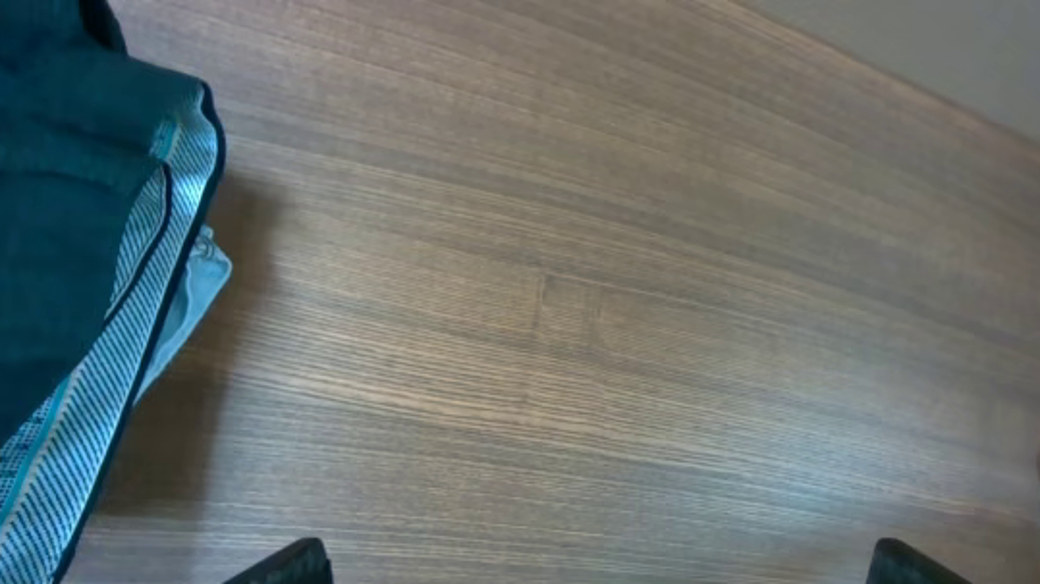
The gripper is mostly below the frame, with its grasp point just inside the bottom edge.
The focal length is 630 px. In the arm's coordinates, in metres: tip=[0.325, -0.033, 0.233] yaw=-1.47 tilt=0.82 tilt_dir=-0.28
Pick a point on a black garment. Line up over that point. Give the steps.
Black garment: at (78, 99)
Going straight down, the gripper lands at: (420, 545)
Error right in the image ≈ -0.153 m
Error up in the image ≈ 0.166 m
Image right, in the arm's axes = (cos(yaw), sin(yaw)) = (cos(-1.47), sin(-1.47)) = (0.101, -0.995)
Image up, in the arm's axes = (-sin(yaw), cos(yaw)) = (0.995, 0.101)
Move = error right × image right + error up × image up = -0.153 × (0.101, -0.995) + 0.166 × (0.995, 0.101) = (0.150, 0.169) m
Goal = tip + move = (0.325, -0.033) + (0.150, 0.169) = (0.475, 0.136) m
Length of the move = √(0.150² + 0.169²) = 0.226 m
Lined up already (within 0.02 m)? 0.226 ≥ 0.02, so no
